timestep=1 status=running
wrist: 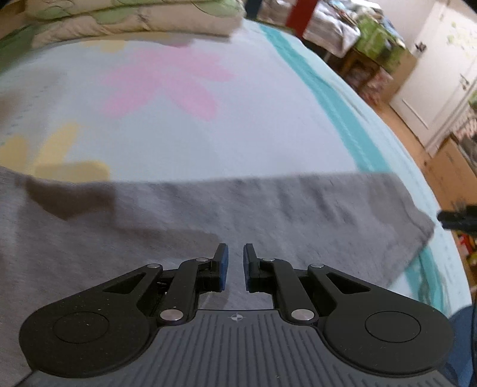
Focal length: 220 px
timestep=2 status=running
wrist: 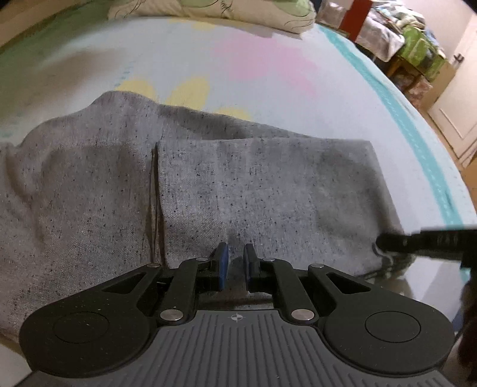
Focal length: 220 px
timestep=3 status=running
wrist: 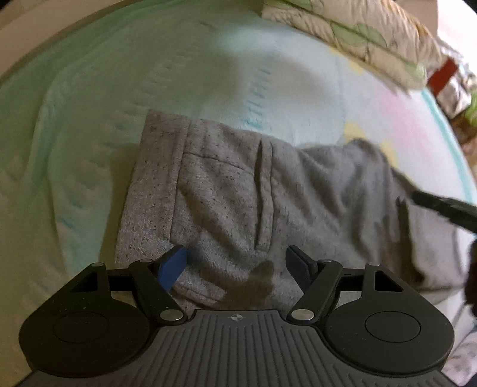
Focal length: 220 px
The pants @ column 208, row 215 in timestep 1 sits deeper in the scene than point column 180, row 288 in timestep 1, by 12.4 centimeters.
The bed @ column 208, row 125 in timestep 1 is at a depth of 26.7 centimeters.
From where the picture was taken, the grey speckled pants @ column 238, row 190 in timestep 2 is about 17.9 centimeters away.
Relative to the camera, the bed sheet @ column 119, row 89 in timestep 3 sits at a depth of 23.2 centimeters.
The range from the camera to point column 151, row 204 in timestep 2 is 15.8 centimeters.
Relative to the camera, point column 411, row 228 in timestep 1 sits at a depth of 27.8 centimeters.
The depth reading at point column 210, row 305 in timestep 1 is 15.9 centimeters.
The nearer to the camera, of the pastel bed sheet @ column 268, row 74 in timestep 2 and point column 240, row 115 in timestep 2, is point column 240, row 115 in timestep 2.
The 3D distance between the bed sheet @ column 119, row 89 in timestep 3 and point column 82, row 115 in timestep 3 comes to 6.1 centimeters.
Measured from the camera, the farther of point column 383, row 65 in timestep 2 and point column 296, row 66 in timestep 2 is point column 383, row 65 in timestep 2.
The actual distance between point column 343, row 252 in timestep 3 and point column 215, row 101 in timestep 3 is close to 22.9 centimeters.
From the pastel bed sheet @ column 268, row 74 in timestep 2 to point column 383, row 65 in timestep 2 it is 181.1 centimeters.
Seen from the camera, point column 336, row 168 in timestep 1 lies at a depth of 29.7 centimeters.
